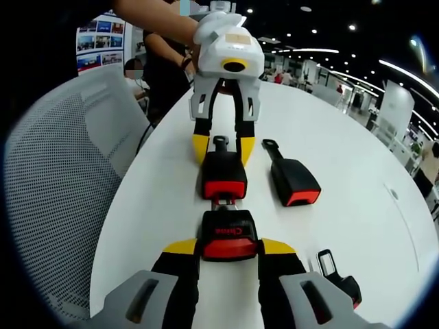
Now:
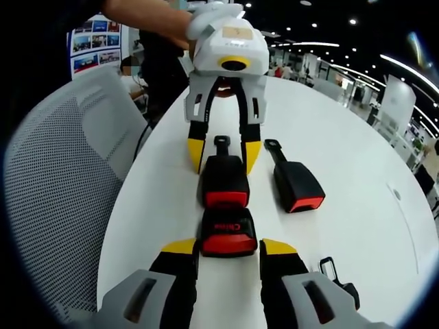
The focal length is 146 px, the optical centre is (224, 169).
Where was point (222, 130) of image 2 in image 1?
[221, 131]
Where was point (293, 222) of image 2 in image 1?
[289, 215]
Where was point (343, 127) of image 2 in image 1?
[340, 131]
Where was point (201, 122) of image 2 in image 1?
[205, 119]
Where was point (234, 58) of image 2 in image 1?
[234, 60]
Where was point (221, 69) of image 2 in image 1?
[223, 70]
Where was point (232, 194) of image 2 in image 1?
[230, 183]
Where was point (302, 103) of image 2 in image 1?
[300, 107]
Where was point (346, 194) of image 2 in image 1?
[342, 191]
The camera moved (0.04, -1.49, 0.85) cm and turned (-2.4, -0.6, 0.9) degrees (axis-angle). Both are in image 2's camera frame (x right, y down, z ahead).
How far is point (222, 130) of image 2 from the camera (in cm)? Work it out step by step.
Match in image 1: (221, 131)
Lens distortion: small
Corrected for the turn = (221, 131) rotated by (2.4, 0.6, -0.9) degrees = (222, 124)
Parallax in y = 124 − 130 = -6 px, too small to triangulate
Depth by eye ≈ 29.8 cm
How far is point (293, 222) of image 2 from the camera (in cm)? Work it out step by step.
Match in image 1: (289, 215)
Lens distortion: too large to triangulate
Depth by eye ≈ 15.2 cm
